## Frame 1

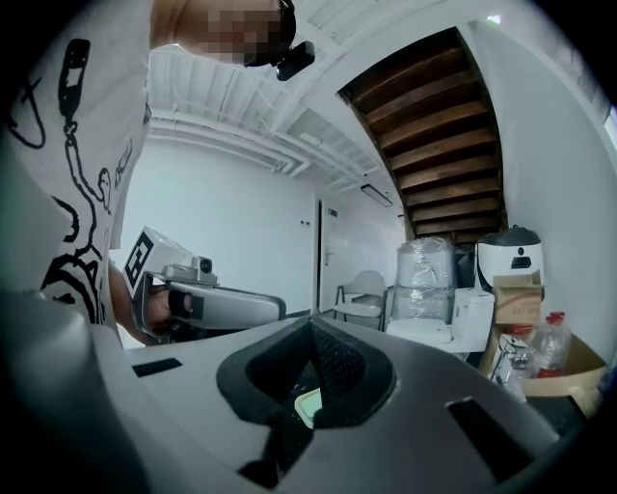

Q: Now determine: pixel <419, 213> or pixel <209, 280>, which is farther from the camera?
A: pixel <419, 213>
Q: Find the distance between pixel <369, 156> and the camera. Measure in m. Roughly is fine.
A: 1.8 m
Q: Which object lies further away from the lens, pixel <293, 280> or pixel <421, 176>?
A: pixel <293, 280>
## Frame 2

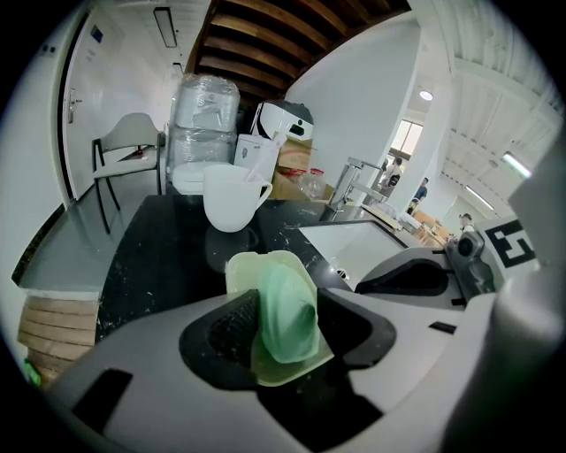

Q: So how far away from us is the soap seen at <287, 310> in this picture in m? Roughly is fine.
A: 0.1 m
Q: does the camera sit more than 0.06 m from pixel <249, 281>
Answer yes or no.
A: yes
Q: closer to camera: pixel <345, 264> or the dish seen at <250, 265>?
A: the dish seen at <250, 265>
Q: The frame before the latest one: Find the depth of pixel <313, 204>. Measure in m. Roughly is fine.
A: 2.5 m
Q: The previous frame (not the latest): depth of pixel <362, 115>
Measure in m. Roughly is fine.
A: 1.2 m
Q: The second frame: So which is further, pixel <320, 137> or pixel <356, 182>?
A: pixel <320, 137>
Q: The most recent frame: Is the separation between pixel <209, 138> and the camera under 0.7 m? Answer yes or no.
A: no
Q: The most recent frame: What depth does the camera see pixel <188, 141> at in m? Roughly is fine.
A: 0.8 m
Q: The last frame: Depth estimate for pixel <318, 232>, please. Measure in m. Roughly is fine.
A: 0.3 m
